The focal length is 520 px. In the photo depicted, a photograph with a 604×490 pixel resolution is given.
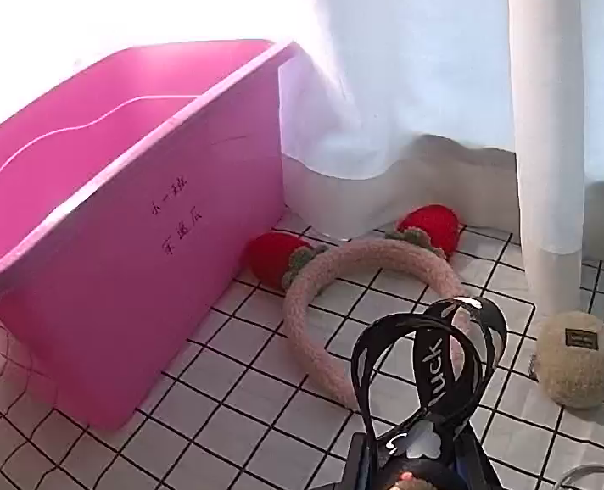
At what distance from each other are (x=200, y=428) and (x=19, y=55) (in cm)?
60.0

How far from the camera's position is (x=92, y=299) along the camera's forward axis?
320 millimetres

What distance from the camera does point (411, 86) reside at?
0.459 meters

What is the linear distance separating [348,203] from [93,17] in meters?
0.358

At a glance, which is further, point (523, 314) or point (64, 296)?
point (523, 314)

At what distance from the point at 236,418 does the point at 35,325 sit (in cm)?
16.7

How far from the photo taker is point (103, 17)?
518mm

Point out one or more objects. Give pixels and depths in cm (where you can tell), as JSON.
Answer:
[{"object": "pink bin", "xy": [90, 225], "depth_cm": 30.0}, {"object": "tabletop", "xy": [242, 446], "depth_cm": 35.5}, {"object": "black strap charm", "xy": [426, 395]}]

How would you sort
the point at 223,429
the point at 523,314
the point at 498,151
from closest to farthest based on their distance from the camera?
the point at 223,429 < the point at 523,314 < the point at 498,151

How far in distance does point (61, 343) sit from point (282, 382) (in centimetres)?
17.4

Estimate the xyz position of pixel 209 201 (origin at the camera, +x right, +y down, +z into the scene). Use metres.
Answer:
(-0.074, -0.036, 0.414)

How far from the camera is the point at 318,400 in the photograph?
377 millimetres

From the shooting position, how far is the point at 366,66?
0.419m

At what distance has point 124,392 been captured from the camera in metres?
0.375

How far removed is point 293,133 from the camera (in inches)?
19.89

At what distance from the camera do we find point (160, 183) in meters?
0.354

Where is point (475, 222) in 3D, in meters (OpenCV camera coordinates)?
(0.173, -0.025, 0.506)

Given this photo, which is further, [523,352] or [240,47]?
[240,47]
